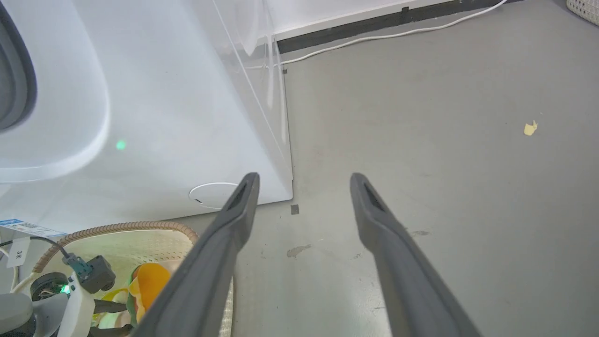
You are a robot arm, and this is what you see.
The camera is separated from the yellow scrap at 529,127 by 45.6 centimetres.
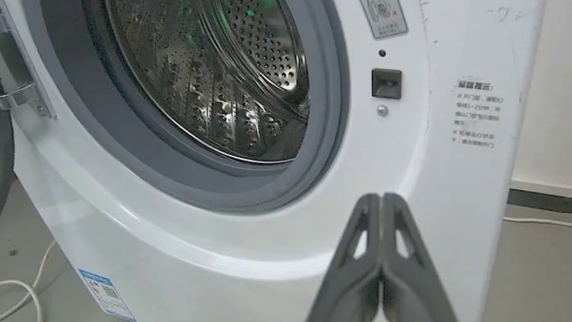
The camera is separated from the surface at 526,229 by 70.6 centimetres.
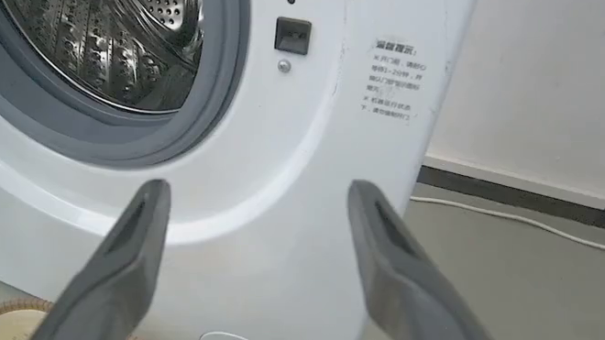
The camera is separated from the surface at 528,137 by 79.9 centimetres.
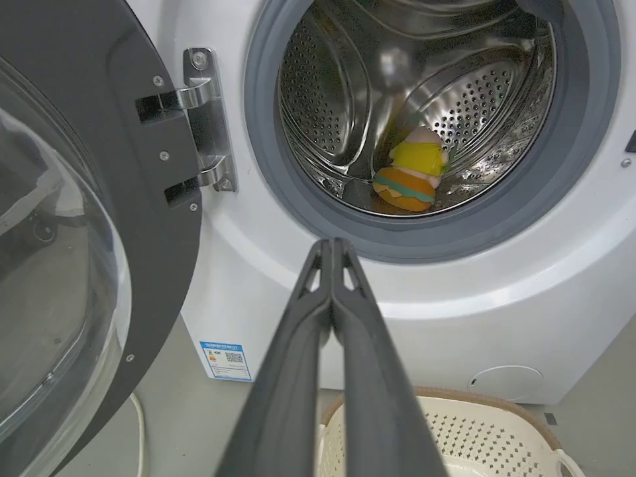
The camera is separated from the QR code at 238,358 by 53.9 centimetres.
